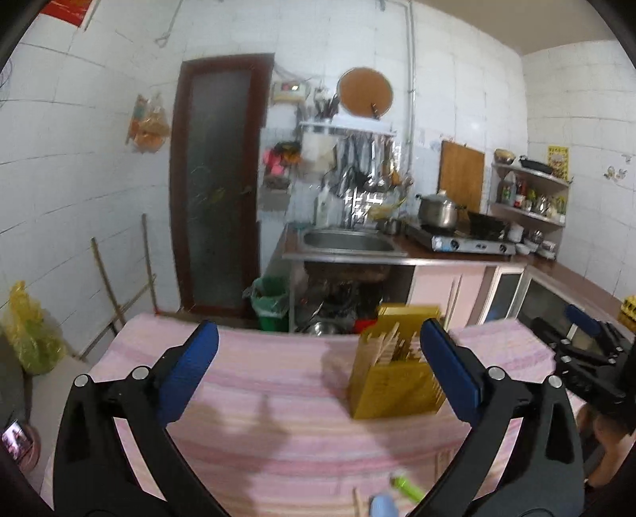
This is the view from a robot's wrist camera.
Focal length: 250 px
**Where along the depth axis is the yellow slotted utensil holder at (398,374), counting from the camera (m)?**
About 0.276 m

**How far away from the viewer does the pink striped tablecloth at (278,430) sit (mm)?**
About 283 mm

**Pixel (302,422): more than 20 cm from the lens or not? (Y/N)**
Y

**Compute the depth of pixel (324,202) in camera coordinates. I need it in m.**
About 1.474 m

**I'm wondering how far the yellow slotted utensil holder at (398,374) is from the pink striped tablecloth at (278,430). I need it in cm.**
About 18.7 cm

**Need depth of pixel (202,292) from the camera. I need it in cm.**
About 170.8 cm

